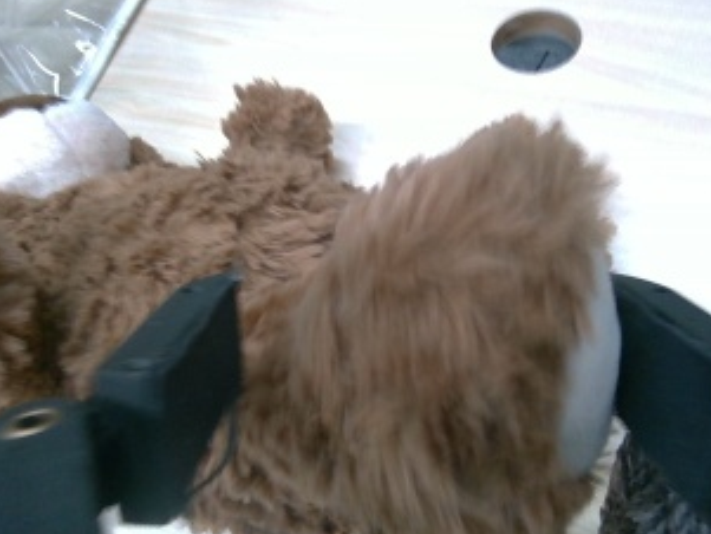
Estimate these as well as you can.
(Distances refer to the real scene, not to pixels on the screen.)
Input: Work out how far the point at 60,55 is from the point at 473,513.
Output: The distance is about 458mm.
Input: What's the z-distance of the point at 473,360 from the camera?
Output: Depth: 87mm.
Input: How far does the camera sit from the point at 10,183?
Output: Looks like 235mm.
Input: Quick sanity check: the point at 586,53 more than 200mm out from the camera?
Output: yes
